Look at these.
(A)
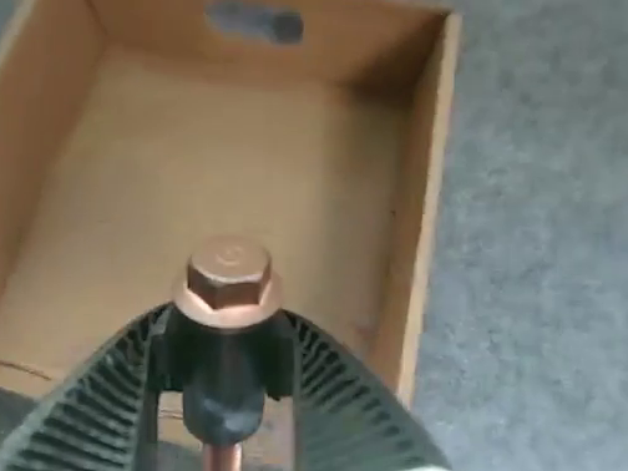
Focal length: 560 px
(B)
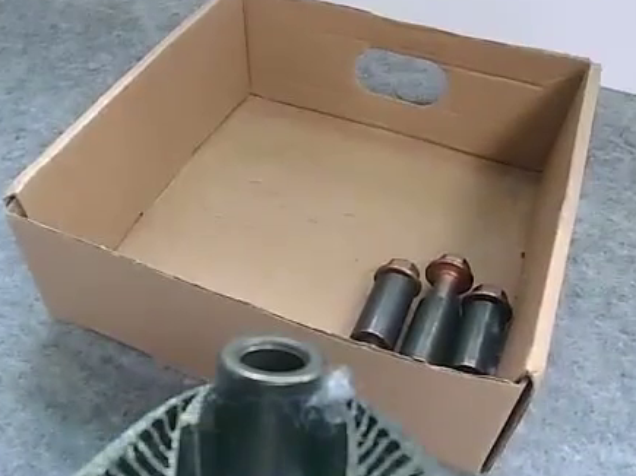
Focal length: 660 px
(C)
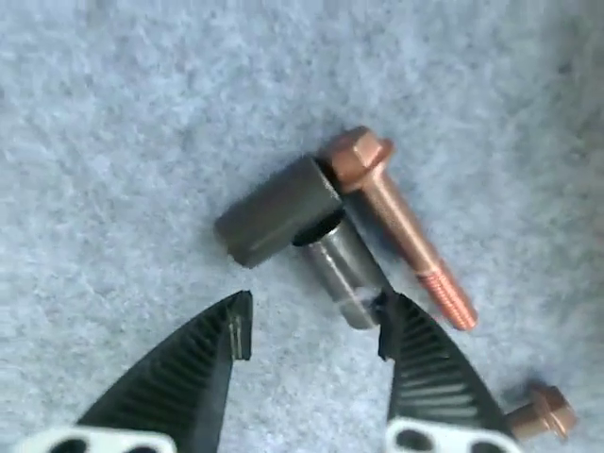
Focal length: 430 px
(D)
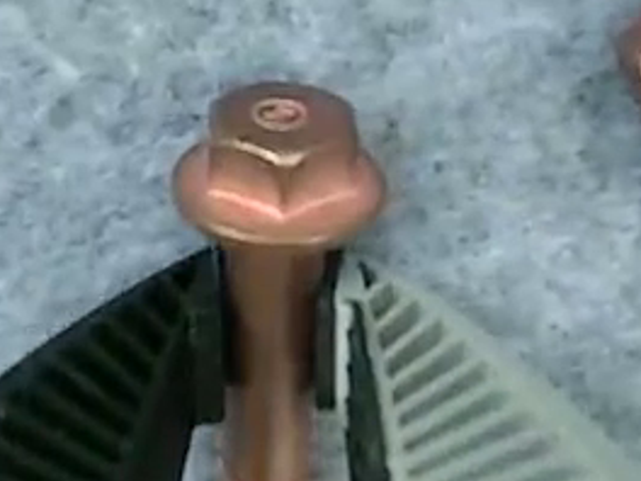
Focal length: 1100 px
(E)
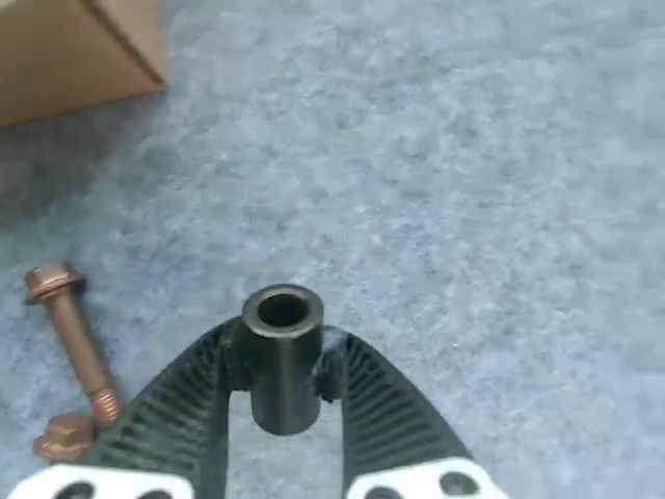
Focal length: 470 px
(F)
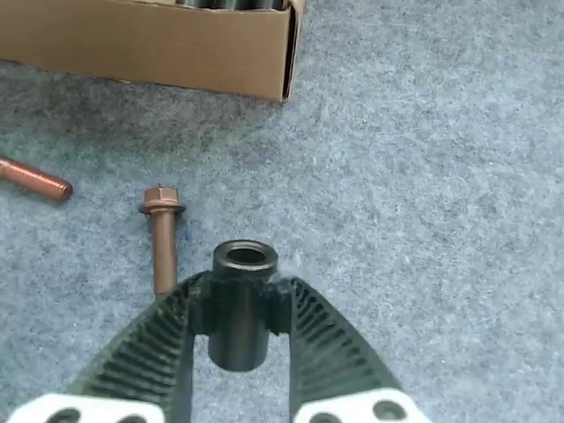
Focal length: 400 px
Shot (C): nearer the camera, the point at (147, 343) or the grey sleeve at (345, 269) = grey sleeve at (345, 269)
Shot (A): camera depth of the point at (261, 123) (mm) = 298
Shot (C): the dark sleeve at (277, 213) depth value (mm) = 123
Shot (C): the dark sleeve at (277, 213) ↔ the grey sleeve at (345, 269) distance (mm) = 26
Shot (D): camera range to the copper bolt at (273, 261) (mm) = 111
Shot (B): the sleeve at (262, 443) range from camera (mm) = 109
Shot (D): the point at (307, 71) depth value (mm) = 112
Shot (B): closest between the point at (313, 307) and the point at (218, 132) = point at (313, 307)
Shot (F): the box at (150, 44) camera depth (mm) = 168
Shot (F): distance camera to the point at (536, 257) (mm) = 184
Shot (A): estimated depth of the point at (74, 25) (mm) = 275
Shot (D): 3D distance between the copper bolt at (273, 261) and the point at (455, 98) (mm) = 25
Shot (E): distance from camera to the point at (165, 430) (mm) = 86
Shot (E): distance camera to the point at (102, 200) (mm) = 172
